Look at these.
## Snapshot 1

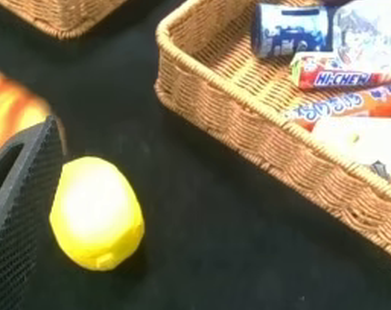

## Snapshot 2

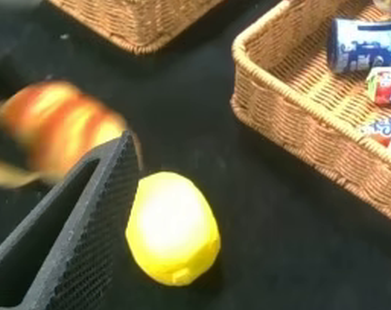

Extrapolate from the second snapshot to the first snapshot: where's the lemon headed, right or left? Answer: Left.
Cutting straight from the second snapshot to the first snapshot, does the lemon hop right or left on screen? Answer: Left.
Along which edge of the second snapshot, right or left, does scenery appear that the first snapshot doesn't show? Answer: Left.
